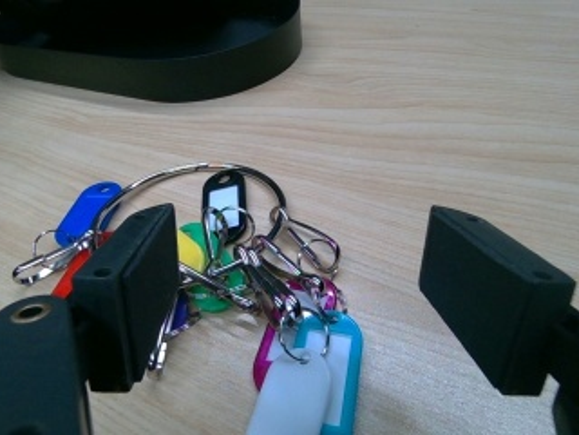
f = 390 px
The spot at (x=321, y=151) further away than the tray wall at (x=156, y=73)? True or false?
false
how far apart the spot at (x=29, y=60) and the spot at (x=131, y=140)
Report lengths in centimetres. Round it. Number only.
14
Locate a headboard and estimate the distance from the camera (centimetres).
no headboard visible
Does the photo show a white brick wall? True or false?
false
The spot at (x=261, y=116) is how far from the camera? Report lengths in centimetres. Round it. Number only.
24
